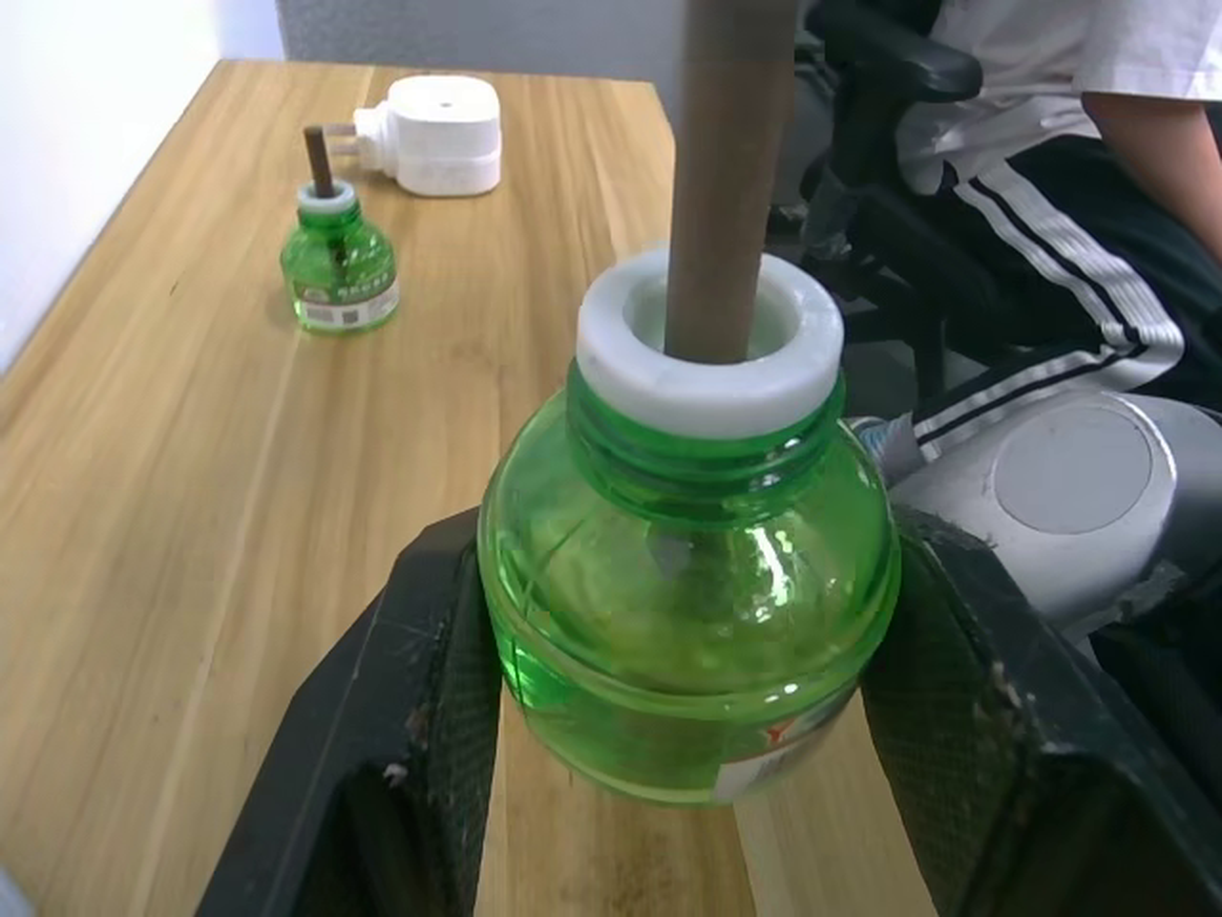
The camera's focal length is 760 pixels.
Prompt: What does the small green plastic liquid bottle measure across?
A: 24 mm
B: 41 mm
C: 8 mm
D: 14 mm
Response: B

Prompt: What is the depth value of the small green plastic liquid bottle?
A: 66 mm
B: 46 mm
C: 134 mm
D: 94 mm
Response: A

